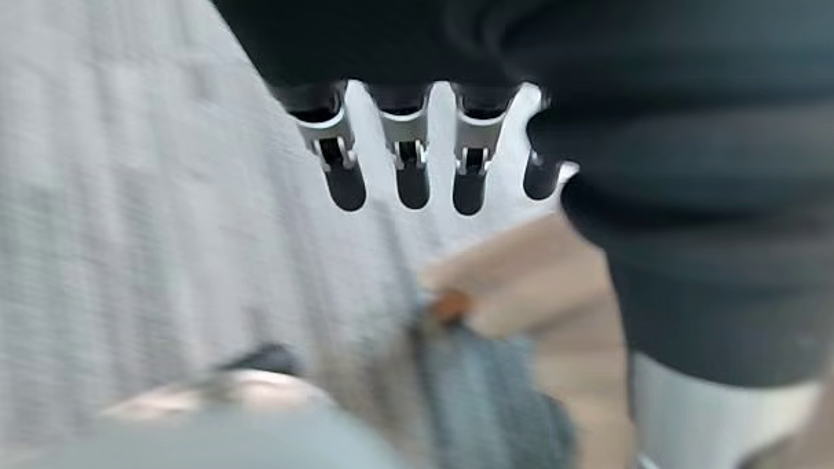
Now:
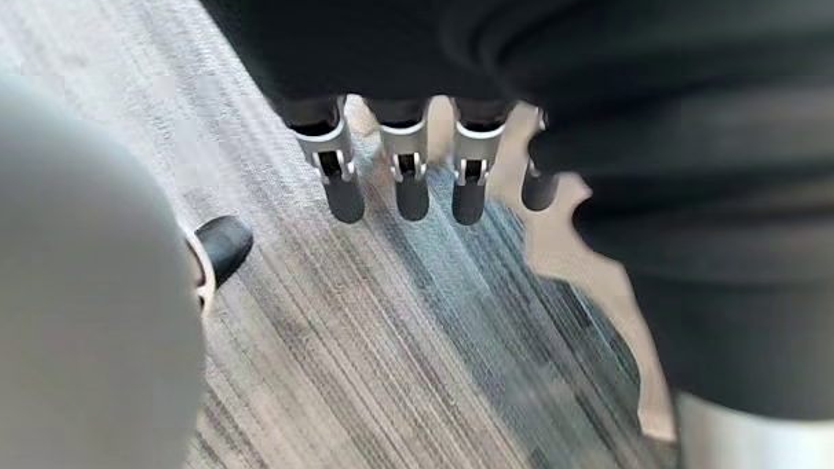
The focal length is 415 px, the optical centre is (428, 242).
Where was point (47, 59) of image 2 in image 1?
[185, 153]
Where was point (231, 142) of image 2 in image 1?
[313, 254]
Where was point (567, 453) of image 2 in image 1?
out of view
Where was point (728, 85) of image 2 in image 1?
on the gripper
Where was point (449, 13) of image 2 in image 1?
on the gripper
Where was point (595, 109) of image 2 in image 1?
on the gripper
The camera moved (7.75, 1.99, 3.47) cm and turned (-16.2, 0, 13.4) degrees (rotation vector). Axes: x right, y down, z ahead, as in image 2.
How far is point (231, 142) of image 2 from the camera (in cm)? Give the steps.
Match in image 1: (313, 254)
Lens distortion: small
Without the rotation = (313, 254) rotated by (16.2, 0, -13.4) degrees = (302, 163)
Parallax in x = 302 - 231 = 71 px
Pixels from centre = 302 - 428 = -126 px
Depth = (focal length * move right - pixels from centre * move ahead) / parallax = (415 * 7.75 - (-126) * 3.47) / 71 = (3216.25 - (-437.22)) / 71 = 3653.47 / 71 = 51.5 cm
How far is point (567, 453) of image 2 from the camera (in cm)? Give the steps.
Match in image 1: out of view, so can't triangulate
Depth: about 62.4 cm
